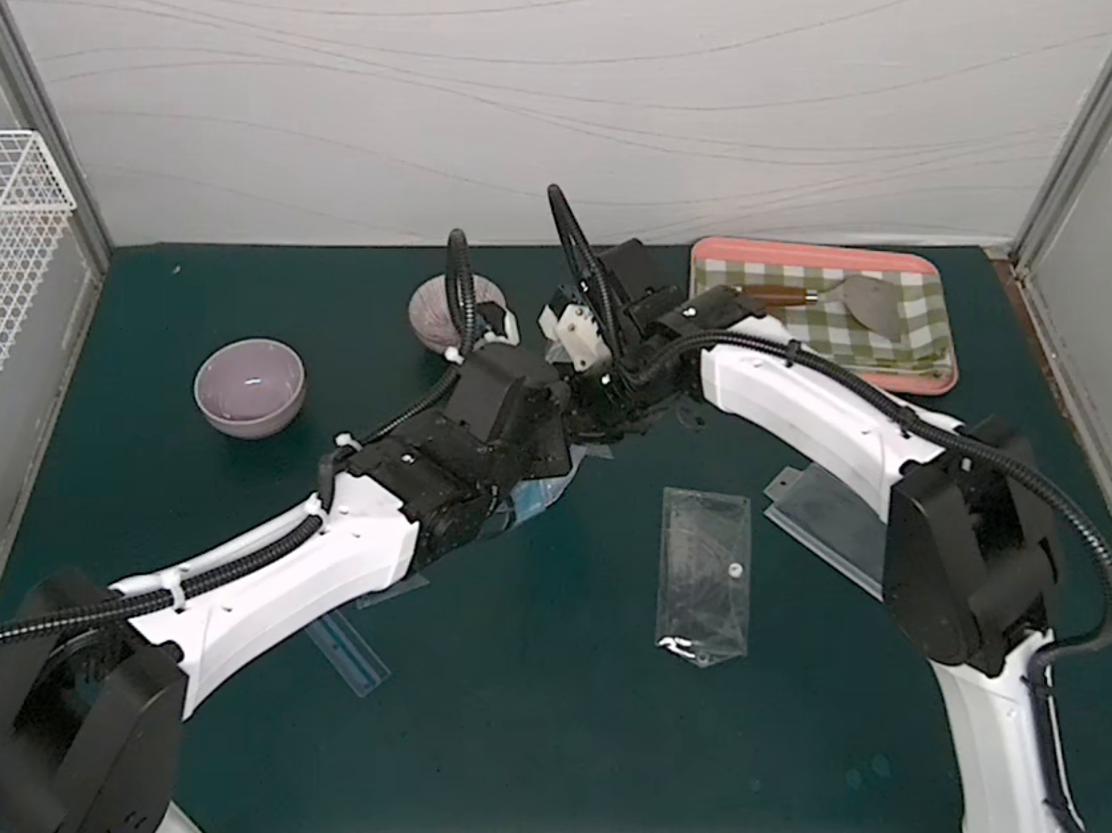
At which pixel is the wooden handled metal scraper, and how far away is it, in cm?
(873, 302), 117.5 cm
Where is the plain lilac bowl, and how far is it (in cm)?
(251, 387), 107.0 cm
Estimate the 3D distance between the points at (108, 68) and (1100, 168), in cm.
112.8
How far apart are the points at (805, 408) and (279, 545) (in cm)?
33.6
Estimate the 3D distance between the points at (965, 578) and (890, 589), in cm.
4.9
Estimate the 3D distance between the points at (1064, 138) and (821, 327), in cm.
36.3
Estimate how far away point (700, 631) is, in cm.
91.8
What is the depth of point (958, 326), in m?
1.154
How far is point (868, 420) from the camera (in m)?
0.603
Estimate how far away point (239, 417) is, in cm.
103.4
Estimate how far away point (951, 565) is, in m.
0.540
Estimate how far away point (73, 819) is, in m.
0.437
